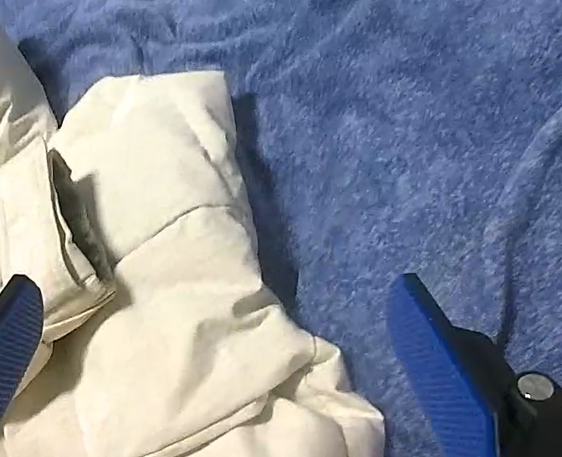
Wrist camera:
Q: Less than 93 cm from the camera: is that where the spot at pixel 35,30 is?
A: yes
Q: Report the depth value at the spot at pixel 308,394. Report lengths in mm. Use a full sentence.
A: From where the picture was taken, the spot at pixel 308,394 is about 218 mm away.
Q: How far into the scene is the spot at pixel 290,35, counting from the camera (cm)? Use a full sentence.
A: The camera is separated from the spot at pixel 290,35 by 36.3 cm.
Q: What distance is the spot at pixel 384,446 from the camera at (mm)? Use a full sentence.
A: Relative to the camera, the spot at pixel 384,446 sits at a depth of 199 mm.
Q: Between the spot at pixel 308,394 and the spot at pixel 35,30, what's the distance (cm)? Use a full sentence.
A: The straight-line distance between the spot at pixel 308,394 and the spot at pixel 35,30 is 52.8 cm.
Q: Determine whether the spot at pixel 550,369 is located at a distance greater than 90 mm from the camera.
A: yes
